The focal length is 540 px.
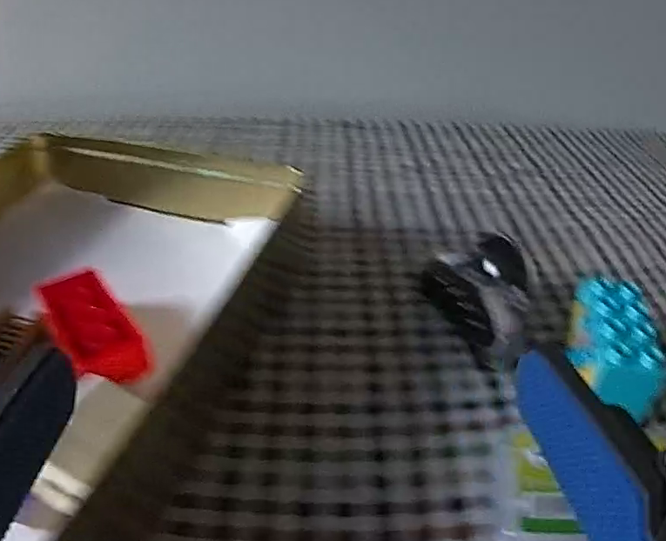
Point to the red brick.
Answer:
(92,325)

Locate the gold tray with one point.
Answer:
(171, 169)

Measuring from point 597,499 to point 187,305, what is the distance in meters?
0.213

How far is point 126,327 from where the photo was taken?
209 mm

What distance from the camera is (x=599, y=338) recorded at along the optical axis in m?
0.201

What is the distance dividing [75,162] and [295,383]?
21.4cm

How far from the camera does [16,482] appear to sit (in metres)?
0.078

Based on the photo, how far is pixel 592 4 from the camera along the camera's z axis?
45.3 cm

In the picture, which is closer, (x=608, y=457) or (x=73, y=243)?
(x=608, y=457)

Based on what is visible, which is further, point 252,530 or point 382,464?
point 382,464

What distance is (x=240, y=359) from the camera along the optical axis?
22.0 centimetres

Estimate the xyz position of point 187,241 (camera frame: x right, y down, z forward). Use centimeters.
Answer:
(-8.4, -1.6, 29.8)

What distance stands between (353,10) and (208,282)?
1.023 feet

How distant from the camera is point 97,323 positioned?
20.8 cm

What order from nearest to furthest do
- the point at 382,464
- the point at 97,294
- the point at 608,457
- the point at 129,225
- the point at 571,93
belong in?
the point at 608,457, the point at 382,464, the point at 97,294, the point at 129,225, the point at 571,93

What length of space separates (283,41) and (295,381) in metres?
0.348

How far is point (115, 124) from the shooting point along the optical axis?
46.4cm

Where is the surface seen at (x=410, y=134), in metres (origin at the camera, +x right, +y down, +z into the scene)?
(0.072, -0.124, 0.474)

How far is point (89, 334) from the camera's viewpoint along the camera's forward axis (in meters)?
0.201
